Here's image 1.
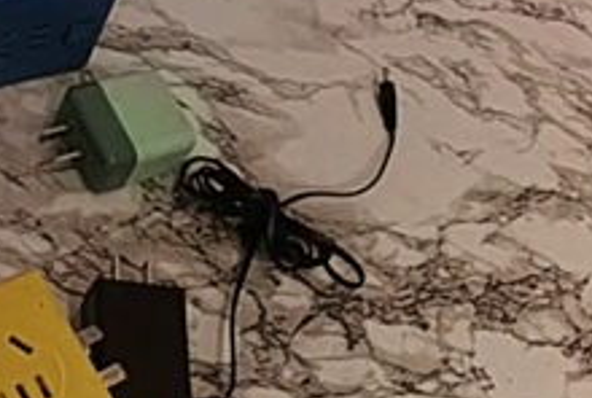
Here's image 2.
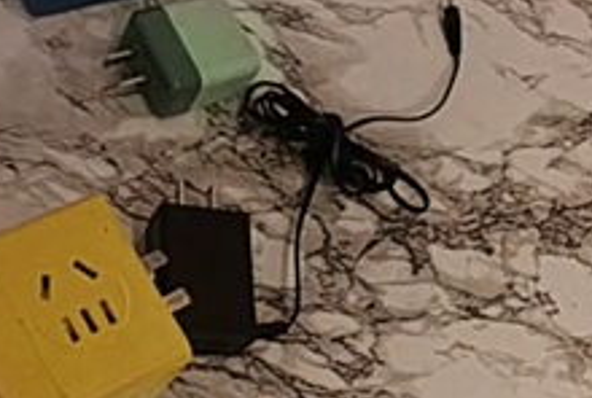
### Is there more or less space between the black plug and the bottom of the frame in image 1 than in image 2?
Less.

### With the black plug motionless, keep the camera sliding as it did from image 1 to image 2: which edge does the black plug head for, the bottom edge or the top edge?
The top edge.

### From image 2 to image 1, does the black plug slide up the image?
No.

